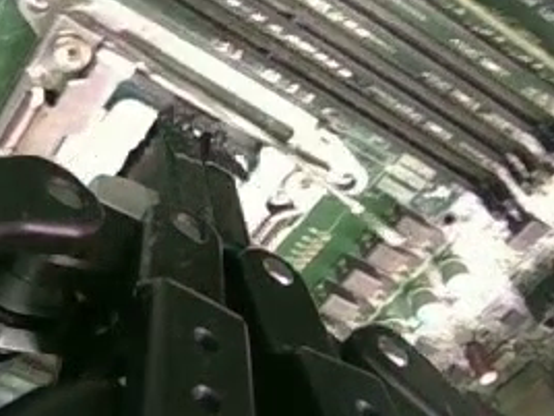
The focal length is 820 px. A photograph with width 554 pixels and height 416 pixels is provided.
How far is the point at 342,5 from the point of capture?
198mm

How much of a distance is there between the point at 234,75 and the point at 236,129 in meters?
0.014

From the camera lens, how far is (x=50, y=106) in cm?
19.8

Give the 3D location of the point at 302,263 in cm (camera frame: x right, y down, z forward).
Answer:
(0.7, 1.6, 24.0)

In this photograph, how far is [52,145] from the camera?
0.665ft

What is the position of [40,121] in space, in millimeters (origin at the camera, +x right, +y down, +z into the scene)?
(-59, -22, 199)

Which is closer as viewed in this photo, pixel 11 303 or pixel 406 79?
pixel 11 303

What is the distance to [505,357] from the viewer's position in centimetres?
26.5

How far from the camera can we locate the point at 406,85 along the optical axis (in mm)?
211

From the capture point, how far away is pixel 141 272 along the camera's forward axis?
106 mm

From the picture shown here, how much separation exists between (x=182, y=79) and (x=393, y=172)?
0.208 ft

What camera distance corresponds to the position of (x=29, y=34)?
193 mm

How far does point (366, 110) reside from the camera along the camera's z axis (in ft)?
0.698

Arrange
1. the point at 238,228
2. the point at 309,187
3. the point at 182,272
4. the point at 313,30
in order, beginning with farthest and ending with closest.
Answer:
the point at 309,187
the point at 313,30
the point at 238,228
the point at 182,272

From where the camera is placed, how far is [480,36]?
0.207 meters

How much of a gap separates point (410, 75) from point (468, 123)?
0.020 meters

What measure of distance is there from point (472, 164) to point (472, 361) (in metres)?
0.069

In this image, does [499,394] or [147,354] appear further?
[499,394]

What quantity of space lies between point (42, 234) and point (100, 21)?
4.12 inches

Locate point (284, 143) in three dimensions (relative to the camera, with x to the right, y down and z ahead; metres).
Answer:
(0.001, -0.017, 0.216)

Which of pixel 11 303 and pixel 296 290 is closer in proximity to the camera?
pixel 11 303

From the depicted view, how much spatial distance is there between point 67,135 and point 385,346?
0.363 ft

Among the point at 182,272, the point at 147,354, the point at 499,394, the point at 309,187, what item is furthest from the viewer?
the point at 499,394
